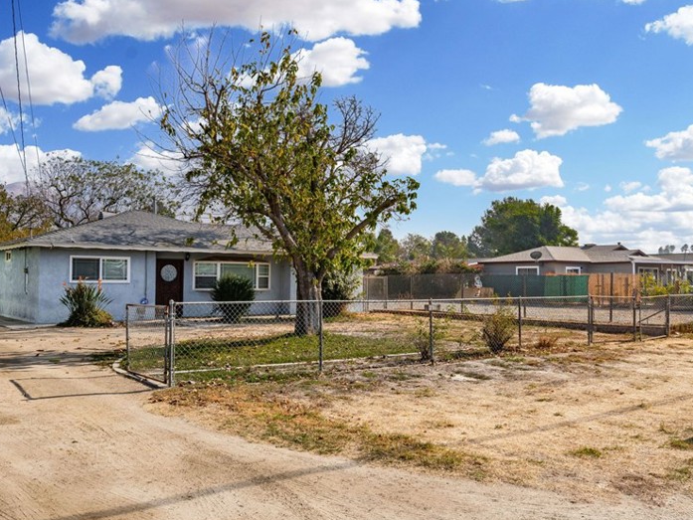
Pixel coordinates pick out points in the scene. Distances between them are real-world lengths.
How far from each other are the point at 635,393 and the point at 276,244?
350 inches

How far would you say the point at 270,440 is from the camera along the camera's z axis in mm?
6820

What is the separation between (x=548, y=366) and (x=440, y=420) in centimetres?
521

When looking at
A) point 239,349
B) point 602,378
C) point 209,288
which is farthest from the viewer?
point 209,288

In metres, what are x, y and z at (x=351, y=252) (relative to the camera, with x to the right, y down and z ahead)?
(0.13, -0.20, 16.03)

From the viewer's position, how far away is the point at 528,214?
2877 inches

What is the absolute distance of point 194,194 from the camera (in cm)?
3022

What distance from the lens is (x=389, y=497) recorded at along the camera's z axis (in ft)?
16.7

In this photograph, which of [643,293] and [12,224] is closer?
[643,293]

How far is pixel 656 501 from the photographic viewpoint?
4953 mm

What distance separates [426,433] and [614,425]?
2302mm

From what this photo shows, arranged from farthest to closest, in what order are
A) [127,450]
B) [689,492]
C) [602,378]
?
[602,378] → [127,450] → [689,492]

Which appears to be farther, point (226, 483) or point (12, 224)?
point (12, 224)

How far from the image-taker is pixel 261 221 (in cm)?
1680

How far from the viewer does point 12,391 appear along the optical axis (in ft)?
32.4

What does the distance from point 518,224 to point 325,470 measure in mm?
70229

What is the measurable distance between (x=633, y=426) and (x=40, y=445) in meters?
6.47

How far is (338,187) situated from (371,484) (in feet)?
37.6

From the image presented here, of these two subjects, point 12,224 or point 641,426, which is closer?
point 641,426

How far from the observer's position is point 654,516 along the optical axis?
468cm

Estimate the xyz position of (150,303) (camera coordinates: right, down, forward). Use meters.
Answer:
(-7.05, 1.58, 23.83)

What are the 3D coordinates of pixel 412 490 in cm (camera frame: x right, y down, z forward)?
(54, 187, 525)

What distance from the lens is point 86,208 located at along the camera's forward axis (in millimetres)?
51774
